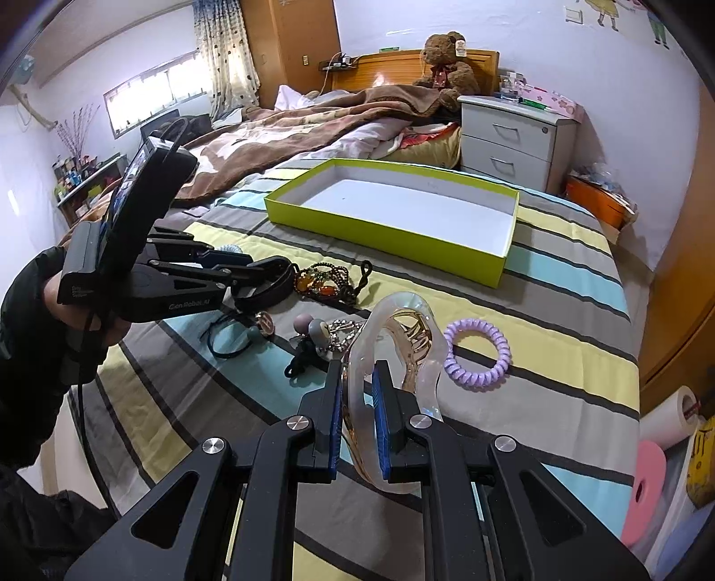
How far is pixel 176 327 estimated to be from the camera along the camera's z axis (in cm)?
22.5

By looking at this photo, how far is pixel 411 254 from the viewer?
243 millimetres

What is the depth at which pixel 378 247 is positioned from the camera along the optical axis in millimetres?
260

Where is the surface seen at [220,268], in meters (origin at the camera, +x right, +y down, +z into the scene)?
(-0.110, -0.026, 0.205)

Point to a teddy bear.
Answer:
(447,63)

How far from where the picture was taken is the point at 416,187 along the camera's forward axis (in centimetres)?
34.6

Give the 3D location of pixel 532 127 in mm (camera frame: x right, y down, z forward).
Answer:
(596, -583, 648)

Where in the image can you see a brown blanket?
[290,130]

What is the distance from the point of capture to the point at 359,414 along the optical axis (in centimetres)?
11.3

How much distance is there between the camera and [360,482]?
0.424 ft

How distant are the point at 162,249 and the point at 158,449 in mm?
160

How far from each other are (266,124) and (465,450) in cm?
181.4

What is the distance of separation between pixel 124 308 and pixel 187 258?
103 millimetres

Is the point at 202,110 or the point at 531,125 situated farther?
the point at 202,110

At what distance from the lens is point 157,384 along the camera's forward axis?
0.596ft

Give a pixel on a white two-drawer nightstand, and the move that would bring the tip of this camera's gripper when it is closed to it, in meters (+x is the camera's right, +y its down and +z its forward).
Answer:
[514, 139], offset (0.561, -0.608, 0.604)

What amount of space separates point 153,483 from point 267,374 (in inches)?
5.01

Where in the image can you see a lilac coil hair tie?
[478, 353]

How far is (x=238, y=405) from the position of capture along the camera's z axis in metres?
0.17

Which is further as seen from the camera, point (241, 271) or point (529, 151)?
point (529, 151)

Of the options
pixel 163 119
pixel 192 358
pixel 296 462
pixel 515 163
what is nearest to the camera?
pixel 296 462
